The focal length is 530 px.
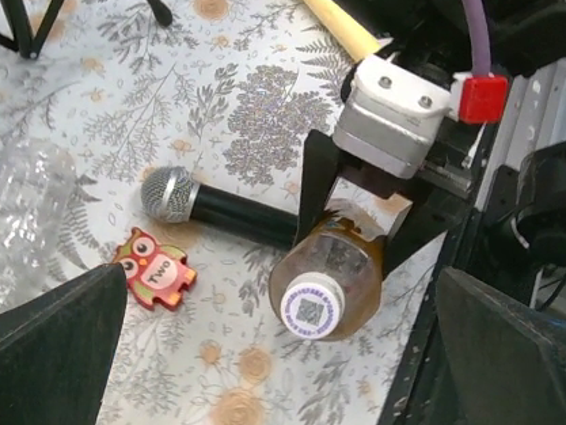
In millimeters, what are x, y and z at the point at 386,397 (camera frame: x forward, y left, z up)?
(463, -90, -162)

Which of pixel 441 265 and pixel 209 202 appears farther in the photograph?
pixel 441 265

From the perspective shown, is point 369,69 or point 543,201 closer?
point 369,69

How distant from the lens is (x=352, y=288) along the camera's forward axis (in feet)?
0.934

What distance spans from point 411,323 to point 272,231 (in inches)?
6.18

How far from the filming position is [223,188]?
51.3 centimetres

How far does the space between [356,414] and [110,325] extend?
35.5cm

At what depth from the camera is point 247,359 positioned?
1.471ft

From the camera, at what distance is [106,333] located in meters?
0.135

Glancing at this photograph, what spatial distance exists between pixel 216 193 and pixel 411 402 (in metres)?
0.252

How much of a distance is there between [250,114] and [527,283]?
12.90 inches

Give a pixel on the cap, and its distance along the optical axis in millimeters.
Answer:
[314, 307], 258 millimeters

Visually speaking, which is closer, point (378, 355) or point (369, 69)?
point (369, 69)

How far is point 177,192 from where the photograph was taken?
450mm

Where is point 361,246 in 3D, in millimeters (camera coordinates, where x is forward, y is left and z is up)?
(299, -44, -19)

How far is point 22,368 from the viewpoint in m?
0.093

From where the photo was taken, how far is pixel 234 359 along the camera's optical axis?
0.446 m

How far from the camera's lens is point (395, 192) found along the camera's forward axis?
343 millimetres
